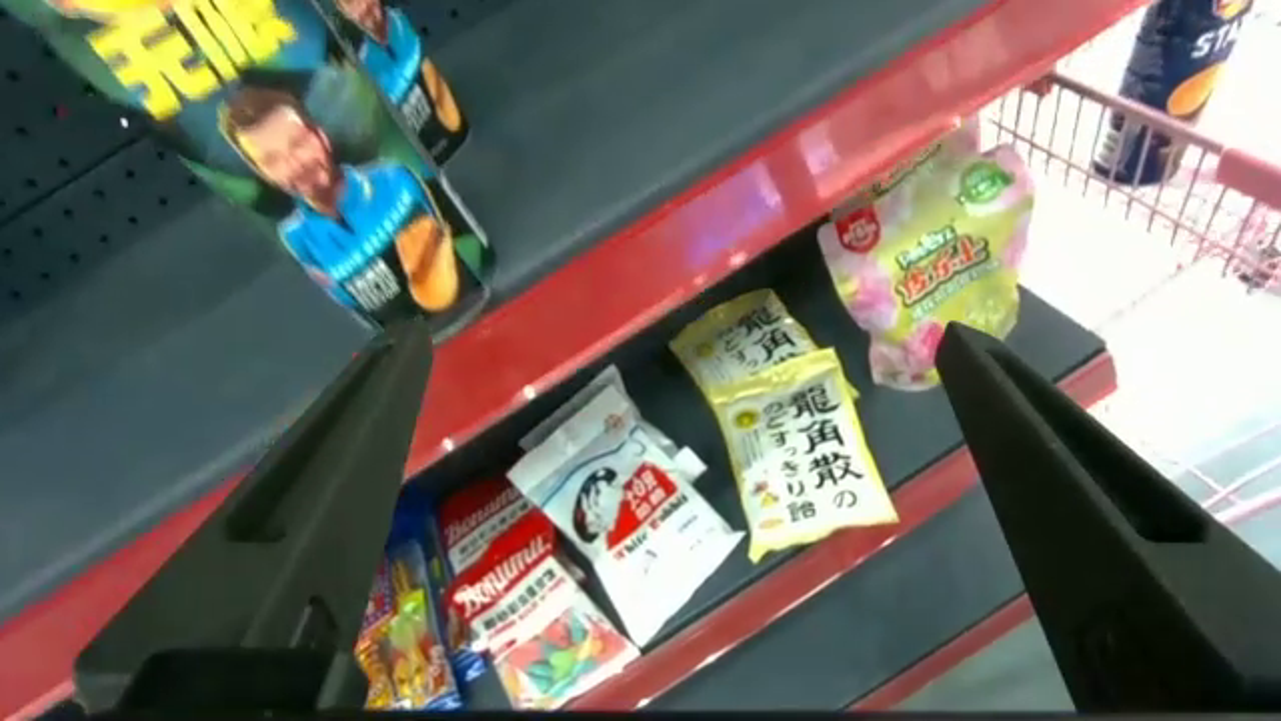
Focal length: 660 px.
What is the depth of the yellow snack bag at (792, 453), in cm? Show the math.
Real span ≈ 12.2 cm
Edge pixels: (735, 470), (862, 434)
Span in pixels = sqrt((862 - 735)^2 + (470 - 434)^2) = 132 px
Distance from the camera = focal length * real span / span in pixels = 660 * 12.2 / 132 = 61.0 cm
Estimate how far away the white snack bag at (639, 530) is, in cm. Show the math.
Real span ≈ 20.7 cm
Edge pixels: (554, 430), (692, 592)
Span in pixels = sqrt((692 - 554)^2 + (592 - 430)^2) = 213 px
Distance from the camera = focal length * real span / span in pixels = 660 * 20.7 / 213 = 64.1 cm
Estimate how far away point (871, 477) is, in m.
0.58
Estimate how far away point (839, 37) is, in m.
0.29
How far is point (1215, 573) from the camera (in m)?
0.08
